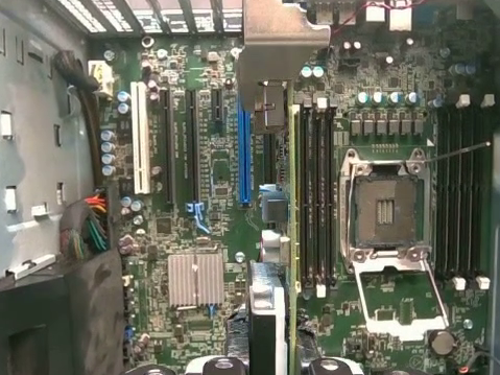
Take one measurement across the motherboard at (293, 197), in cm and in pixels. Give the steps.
Actual size ≈ 30.3 cm
Endpoints: (121, 207), (488, 187)
Size in pixels = √((488 − 121)² + (207 − 187)²) = 368 px
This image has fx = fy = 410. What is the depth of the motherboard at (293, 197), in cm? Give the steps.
Distance = focal length × actual size / size in pixels = 410 × 30.3 / 368 = 33.8 cm
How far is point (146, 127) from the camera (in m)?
0.322
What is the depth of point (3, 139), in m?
0.208
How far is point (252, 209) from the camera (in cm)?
33.7
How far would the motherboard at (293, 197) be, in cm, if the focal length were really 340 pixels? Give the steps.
Distance = focal length × actual size / size in pixels = 340 × 30.3 / 368 = 28.0 cm
